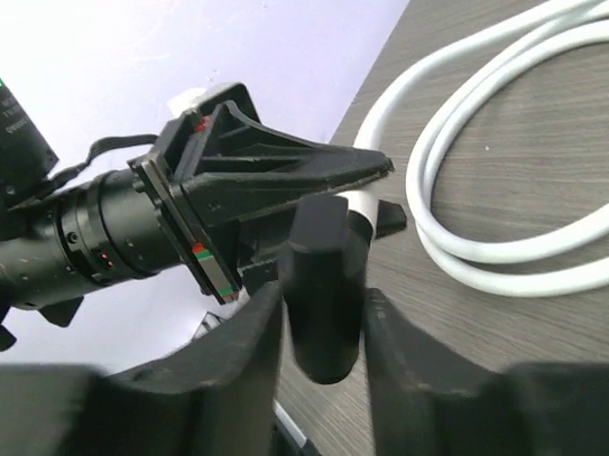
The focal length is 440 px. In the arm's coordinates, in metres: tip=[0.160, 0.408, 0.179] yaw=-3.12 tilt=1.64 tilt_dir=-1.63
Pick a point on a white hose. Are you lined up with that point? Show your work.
White hose: pixel (565, 24)
Spot straight below the gripper: (561, 435)
Error right in the picture ≈ 0.130 m
Error up in the picture ≈ 0.282 m
Picture right, in the arm's axes = (cos(yaw), sin(yaw)) = (cos(-3.12), sin(-3.12)) = (-1.000, -0.022)
Picture up, in the arm's axes = (-sin(yaw), cos(yaw)) = (0.022, -1.000)
Move = error right × picture right + error up × picture up = 0.130 × (-1.000, -0.022) + 0.282 × (0.022, -1.000) = (-0.124, -0.285) m
New position = tip + move = (0.160, 0.408) + (-0.124, -0.285) = (0.036, 0.123) m
Length of the move = √((-0.124)² + (-0.285)²) = 0.311 m
Lined up (within 0.02 m)? 0.311 ≥ 0.02, so no
